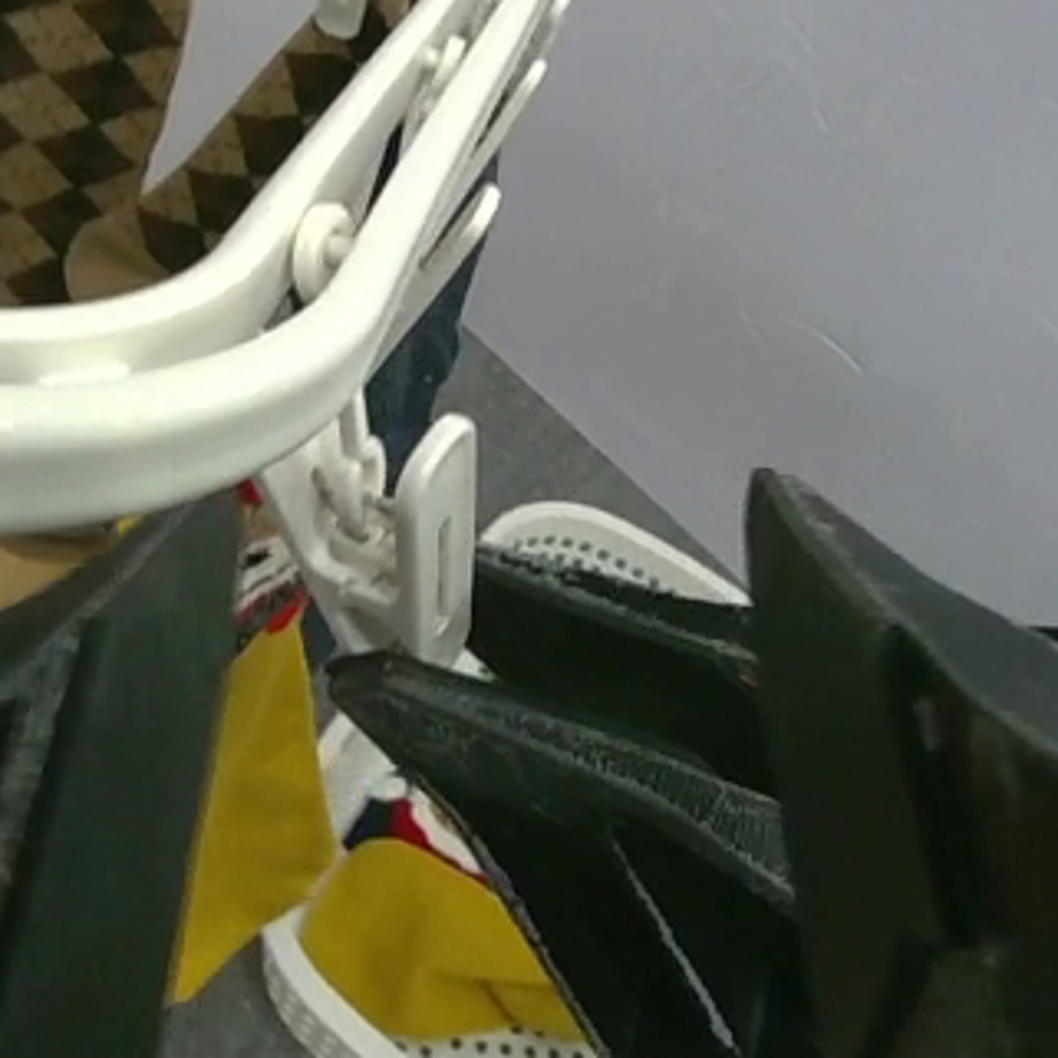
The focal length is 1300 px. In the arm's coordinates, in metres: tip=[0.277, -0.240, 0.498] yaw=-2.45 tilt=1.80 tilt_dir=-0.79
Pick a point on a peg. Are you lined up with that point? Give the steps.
Peg: at (426, 525)
Where the gripper would land, going straight down: (420, 654)
Gap right in the image ≈ -0.006 m
Gap up in the image ≈ 0.001 m
Image right, in the arm's axes = (cos(yaw), sin(yaw)) = (cos(-2.45), sin(-2.45)) = (-0.770, -0.638)
Image up, in the arm's axes = (-sin(yaw), cos(yaw)) = (0.638, -0.770)
Move = gap right × image right + gap up × image up = -0.006 × (-0.770, -0.638) + 0.001 × (0.638, -0.770) = (0.005, 0.003) m
Target = tip + move = (0.277, -0.240) + (0.005, 0.003) = (0.282, -0.237) m
Distance to move = √(0.005² + 0.003²) = 0.006 m
Lined up (within 0.02 m)? 0.006 < 0.02, so yes
